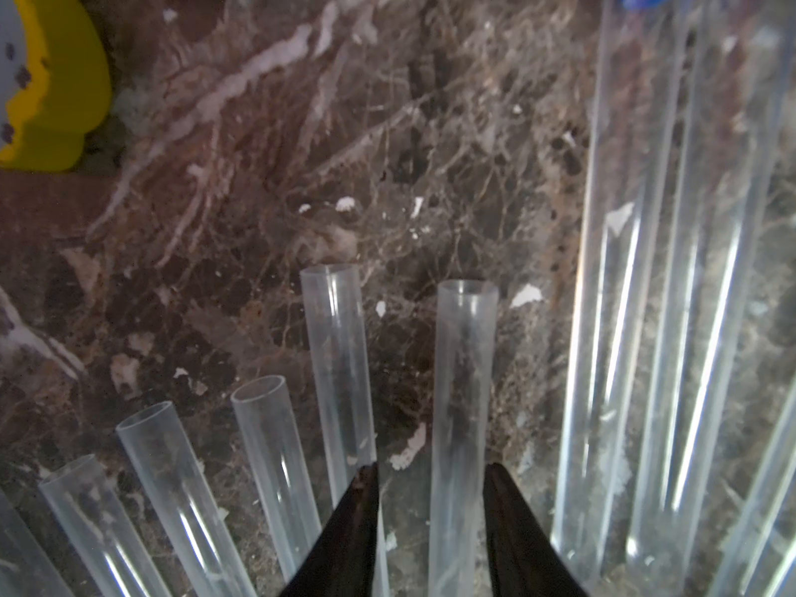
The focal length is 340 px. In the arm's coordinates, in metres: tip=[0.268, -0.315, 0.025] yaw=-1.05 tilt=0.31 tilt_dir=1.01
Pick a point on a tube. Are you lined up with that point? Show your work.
Tube: pixel (465, 297)
Where the gripper would land: (432, 454)
Gap right in the picture ≈ 0.010 m
Gap up in the picture ≈ 0.047 m
Picture right, in the arm's axes = (cos(yaw), sin(yaw)) = (cos(-1.05), sin(-1.05)) = (0.498, -0.867)
Picture up, in the arm's axes = (-sin(yaw), cos(yaw)) = (0.867, 0.498)
Move = gap right * picture right + gap up * picture up = 0.010 * (0.498, -0.867) + 0.047 * (0.867, 0.498) = (0.046, 0.015) m
New position = tip + move = (0.268, -0.315) + (0.046, 0.015) = (0.314, -0.300) m
Length of the move = sqrt(0.046^2 + 0.015^2) = 0.048 m
Lined up (within 0.02 m)? 0.048 >= 0.02, so no
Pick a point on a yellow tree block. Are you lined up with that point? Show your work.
Yellow tree block: pixel (34, 92)
Where the gripper would land: (432, 454)
Gap right in the picture ≈ -0.097 m
Gap up in the picture ≈ 0.098 m
Picture right, in the arm's axes = (cos(yaw), sin(yaw)) = (cos(-1.05), sin(-1.05)) = (0.498, -0.867)
Picture up, in the arm's axes = (-sin(yaw), cos(yaw)) = (0.867, 0.498)
Move = gap right * picture right + gap up * picture up = -0.097 * (0.498, -0.867) + 0.098 * (0.867, 0.498) = (0.037, 0.133) m
New position = tip + move = (0.268, -0.315) + (0.037, 0.133) = (0.305, -0.182) m
Length of the move = sqrt(0.037^2 + 0.133^2) = 0.138 m
Lined up (within 0.02 m)? 0.138 >= 0.02, so no
